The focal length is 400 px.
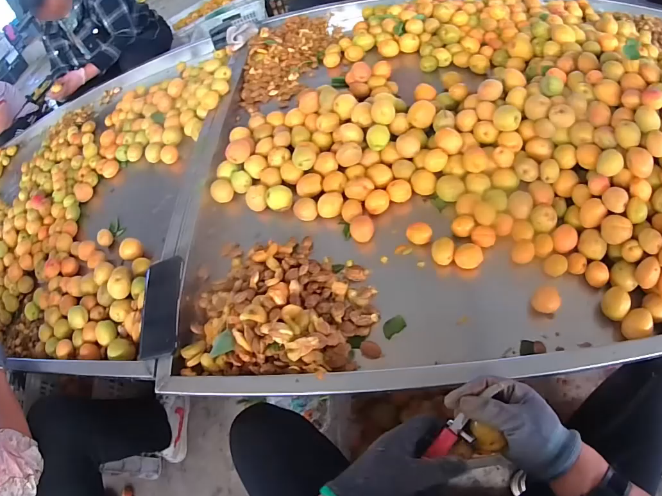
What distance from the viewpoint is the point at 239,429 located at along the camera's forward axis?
0.507 m

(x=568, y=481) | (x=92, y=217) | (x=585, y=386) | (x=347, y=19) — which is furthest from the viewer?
(x=347, y=19)

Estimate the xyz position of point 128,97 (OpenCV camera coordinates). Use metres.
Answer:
(-0.576, -0.428, 0.950)

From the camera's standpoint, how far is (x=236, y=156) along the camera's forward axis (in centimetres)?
71.6

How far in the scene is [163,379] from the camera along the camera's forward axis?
52.1cm

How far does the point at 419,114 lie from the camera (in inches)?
25.35

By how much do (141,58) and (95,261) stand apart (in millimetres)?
903

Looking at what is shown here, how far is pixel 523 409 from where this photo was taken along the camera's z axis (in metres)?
0.308

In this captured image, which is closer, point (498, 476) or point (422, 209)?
point (422, 209)

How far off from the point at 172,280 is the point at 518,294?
526 millimetres

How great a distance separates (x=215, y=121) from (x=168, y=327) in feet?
1.506

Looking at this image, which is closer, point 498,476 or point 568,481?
point 568,481

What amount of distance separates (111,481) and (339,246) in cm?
92.4

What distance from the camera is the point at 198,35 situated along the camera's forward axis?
1523mm

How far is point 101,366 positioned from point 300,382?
1.188 ft

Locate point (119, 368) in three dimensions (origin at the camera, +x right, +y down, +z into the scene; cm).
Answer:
(-34.8, 18.2, 54.9)

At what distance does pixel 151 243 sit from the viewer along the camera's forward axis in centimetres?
74.4

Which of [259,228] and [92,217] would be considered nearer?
[259,228]

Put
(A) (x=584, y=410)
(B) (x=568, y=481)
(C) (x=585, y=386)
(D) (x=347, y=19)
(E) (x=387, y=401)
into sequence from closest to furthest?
(B) (x=568, y=481), (A) (x=584, y=410), (E) (x=387, y=401), (C) (x=585, y=386), (D) (x=347, y=19)

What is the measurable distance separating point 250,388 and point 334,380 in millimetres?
113

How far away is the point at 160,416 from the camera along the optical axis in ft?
2.731

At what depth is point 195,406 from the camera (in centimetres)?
95.0

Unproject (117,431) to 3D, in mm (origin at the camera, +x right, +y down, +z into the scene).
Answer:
(-488, 386, 714)
